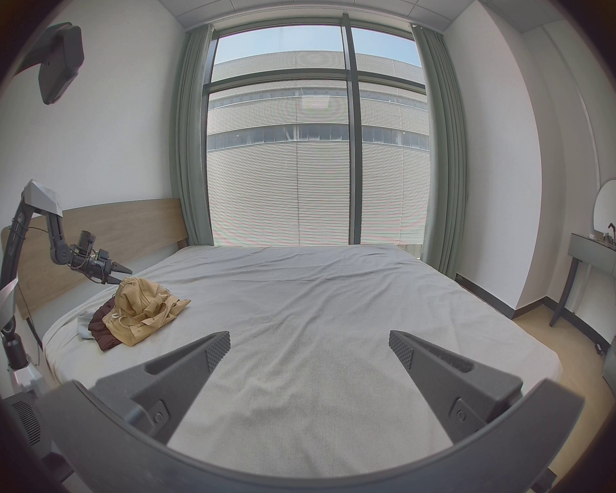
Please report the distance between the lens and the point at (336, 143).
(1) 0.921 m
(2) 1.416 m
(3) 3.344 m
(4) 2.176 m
(2)
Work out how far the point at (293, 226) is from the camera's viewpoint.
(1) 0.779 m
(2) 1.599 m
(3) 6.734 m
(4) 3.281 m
(2)
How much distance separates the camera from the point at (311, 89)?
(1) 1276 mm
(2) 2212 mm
(1)
